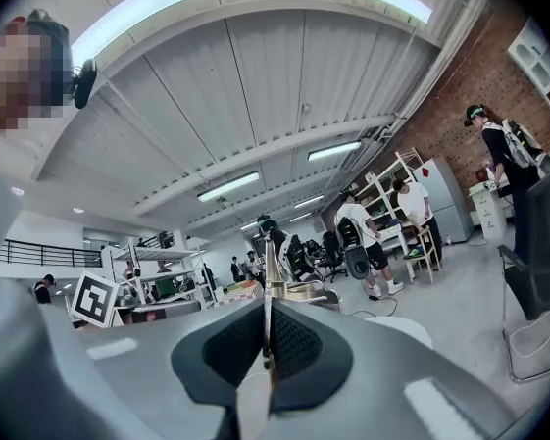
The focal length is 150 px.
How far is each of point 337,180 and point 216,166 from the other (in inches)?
158.25

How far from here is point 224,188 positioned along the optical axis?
243.3 cm

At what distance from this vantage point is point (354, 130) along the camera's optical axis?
2.421 meters

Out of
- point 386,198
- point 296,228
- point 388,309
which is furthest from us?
point 296,228

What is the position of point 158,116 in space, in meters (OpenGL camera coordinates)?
(-1.225, 1.135, -1.131)

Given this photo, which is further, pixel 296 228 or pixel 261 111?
pixel 296 228

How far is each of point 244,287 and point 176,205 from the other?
2.283m

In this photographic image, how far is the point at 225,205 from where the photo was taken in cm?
376.9

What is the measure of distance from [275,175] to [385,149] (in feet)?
9.404

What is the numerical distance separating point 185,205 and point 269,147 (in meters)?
2.231

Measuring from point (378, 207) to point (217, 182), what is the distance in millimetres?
4276

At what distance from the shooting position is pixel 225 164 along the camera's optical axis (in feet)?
7.348

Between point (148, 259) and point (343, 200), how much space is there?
3529mm

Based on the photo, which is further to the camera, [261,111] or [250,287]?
[250,287]

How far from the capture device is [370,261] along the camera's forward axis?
1764mm

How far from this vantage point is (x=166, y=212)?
2.888 m

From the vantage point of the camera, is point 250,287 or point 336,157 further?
point 336,157

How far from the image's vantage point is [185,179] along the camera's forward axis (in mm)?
2197

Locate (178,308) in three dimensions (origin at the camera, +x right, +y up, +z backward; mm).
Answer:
(-155, -143, -189)

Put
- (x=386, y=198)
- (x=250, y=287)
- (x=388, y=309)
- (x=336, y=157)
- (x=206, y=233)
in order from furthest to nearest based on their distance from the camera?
(x=206, y=233), (x=336, y=157), (x=386, y=198), (x=250, y=287), (x=388, y=309)

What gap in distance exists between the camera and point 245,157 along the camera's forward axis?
7.389ft

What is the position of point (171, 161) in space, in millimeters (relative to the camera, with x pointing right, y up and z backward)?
(-1494, 872, -1788)

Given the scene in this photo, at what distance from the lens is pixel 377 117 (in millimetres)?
2417
